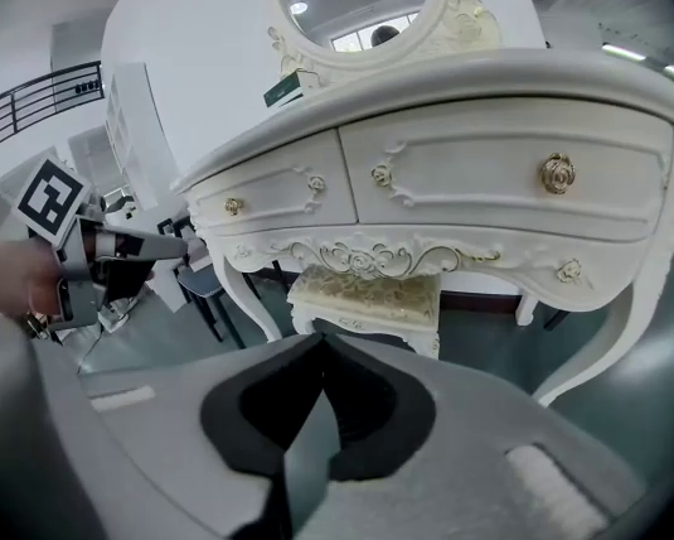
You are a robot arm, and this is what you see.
The 3D distance between the spot at x=393, y=128 and the spot at x=359, y=202 comes to 93mm.
Comparing how far the stool at pixel x=368, y=298 and the spot at x=426, y=199 are from the camera, the farther is the stool at pixel x=368, y=298.
As the crow flies, the spot at x=159, y=162 to the stool at pixel x=368, y=298 is 1600mm.
The distance of the spot at x=471, y=196 from the spot at x=315, y=211 is about 188mm.
